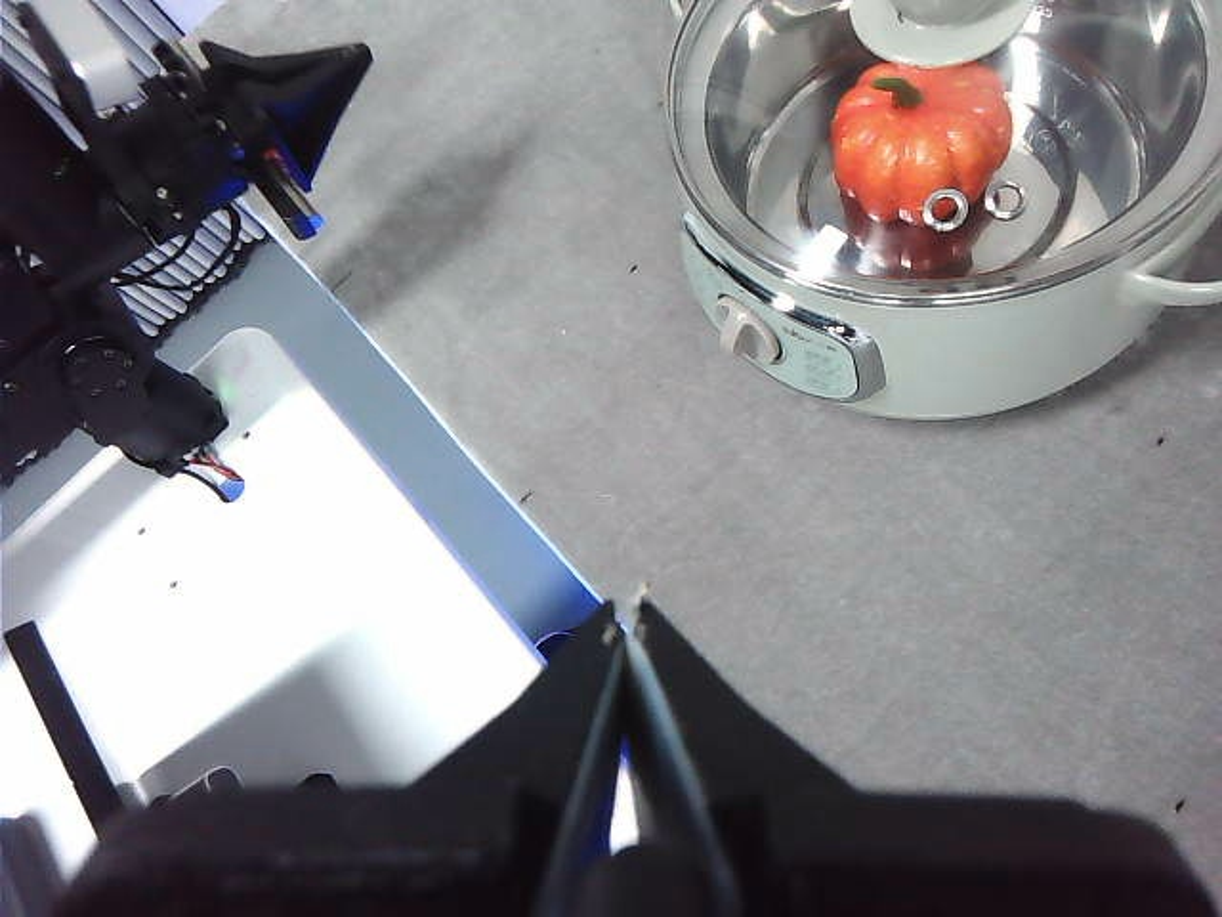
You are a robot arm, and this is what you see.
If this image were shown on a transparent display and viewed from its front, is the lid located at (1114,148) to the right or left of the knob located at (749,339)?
Right.

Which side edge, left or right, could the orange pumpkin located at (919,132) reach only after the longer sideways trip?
Left.

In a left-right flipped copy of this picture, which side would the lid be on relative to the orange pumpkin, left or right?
Left.

